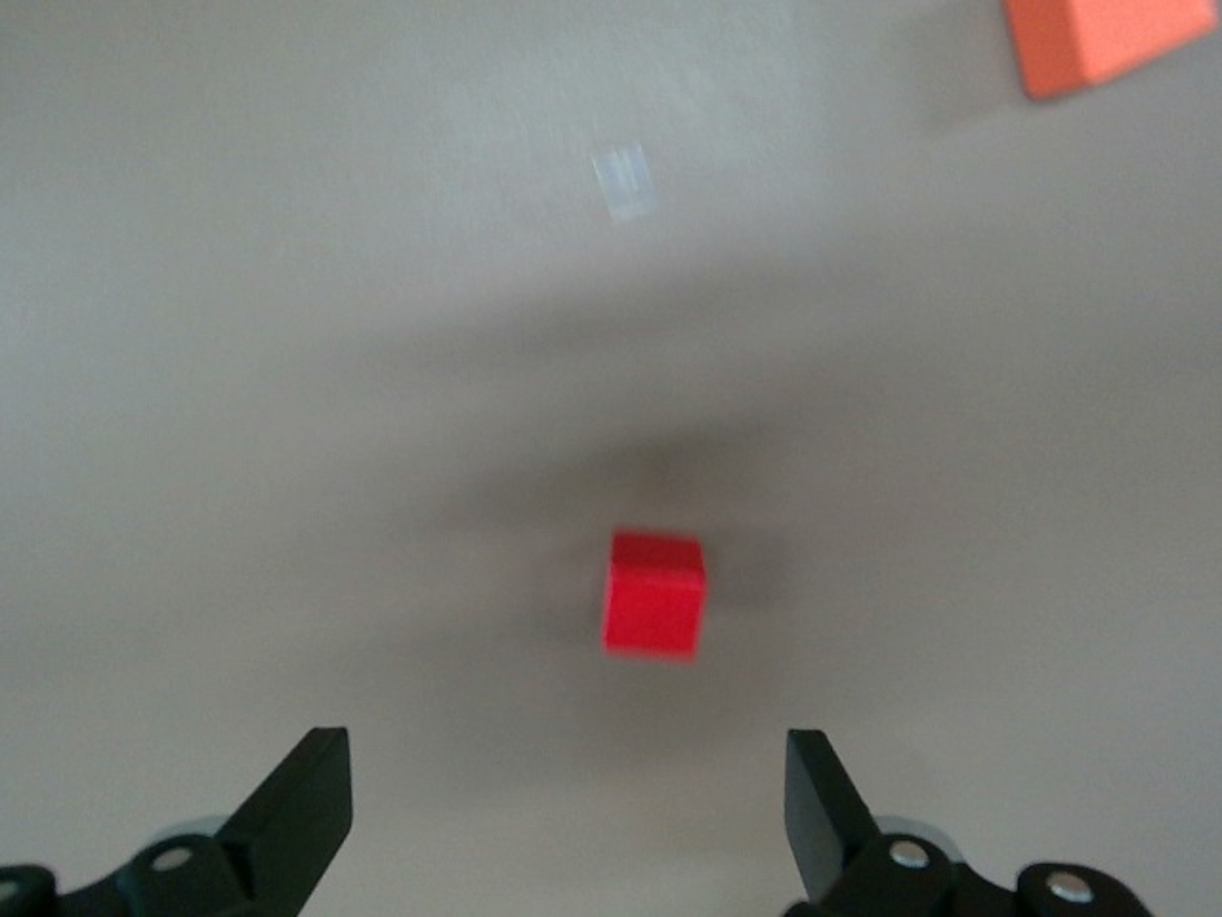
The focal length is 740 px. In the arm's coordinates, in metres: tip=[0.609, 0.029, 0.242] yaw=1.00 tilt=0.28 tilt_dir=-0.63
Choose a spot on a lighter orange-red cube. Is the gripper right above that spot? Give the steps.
Lighter orange-red cube: pixel (1075, 42)
Spot straight below the gripper: (604, 415)
Error right in the image ≈ 0.194 m
Error up in the image ≈ 0.166 m
Image right, in the arm's axes = (cos(yaw), sin(yaw)) = (cos(1.00), sin(1.00)) = (0.540, 0.841)
Image up, in the arm's axes = (-sin(yaw), cos(yaw)) = (-0.841, 0.540)
Move = error right × image right + error up × image up = 0.194 × (0.540, 0.841) + 0.166 × (-0.841, 0.540) = (-0.035, 0.253) m
New position = tip + move = (0.609, 0.029) + (-0.035, 0.253) = (0.574, 0.282) m
Length of the move = √((-0.035)² + 0.253²) = 0.255 m
Lined up (within 0.02 m)? 0.255 ≥ 0.02, so no
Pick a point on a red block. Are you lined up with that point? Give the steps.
Red block: pixel (655, 577)
Spot straight below the gripper: (604, 415)
Error right in the image ≈ 0.025 m
Error up in the image ≈ -0.069 m
Image right, in the arm's axes = (cos(yaw), sin(yaw)) = (cos(1.00), sin(1.00)) = (0.540, 0.841)
Image up, in the arm's axes = (-sin(yaw), cos(yaw)) = (-0.841, 0.540)
Move = error right × image right + error up × image up = 0.025 × (0.540, 0.841) + (-0.069) × (-0.841, 0.540) = (0.072, -0.016) m
New position = tip + move = (0.609, 0.029) + (0.072, -0.016) = (0.681, 0.013) m
Length of the move = √(0.072² + (-0.016)²) = 0.074 m
Lined up (within 0.02 m)? 0.074 ≥ 0.02, so no
